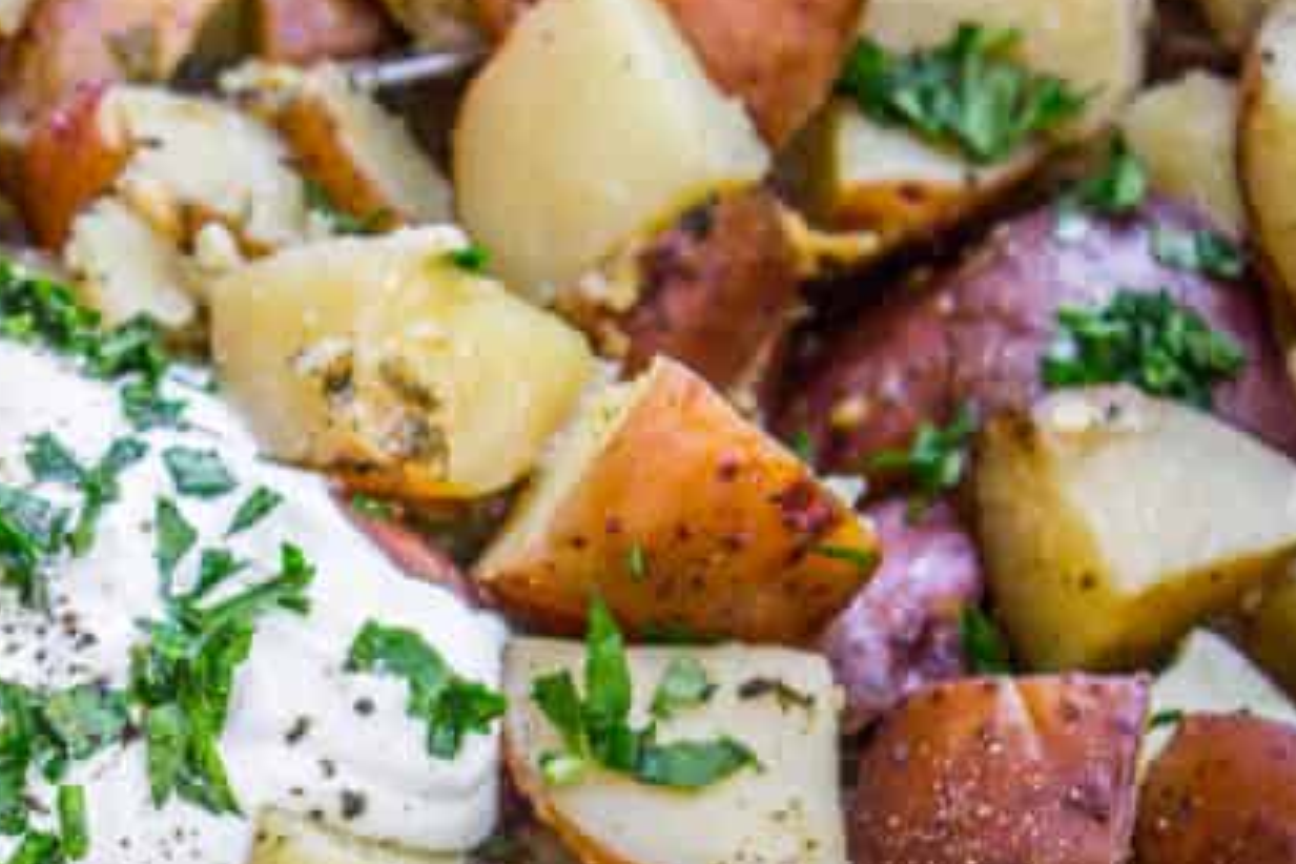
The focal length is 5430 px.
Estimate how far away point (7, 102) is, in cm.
52.3
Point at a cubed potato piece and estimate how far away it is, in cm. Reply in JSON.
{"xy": [676, 525], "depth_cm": 47.6}
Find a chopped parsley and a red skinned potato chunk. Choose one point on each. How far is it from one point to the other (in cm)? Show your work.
Chopped parsley: at (960, 93), depth ≈ 51.9 cm
Red skinned potato chunk: at (1013, 332), depth ≈ 50.3 cm
Difference across the image ≈ 2.4 cm
Depth difference = 51.9 − 50.3 = 1.6 cm
Straight-line distance = √(difference across the image² + depth difference²) = √(2.4² + 1.6²) = 2.9 cm
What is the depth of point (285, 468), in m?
0.485
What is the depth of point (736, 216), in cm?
50.4
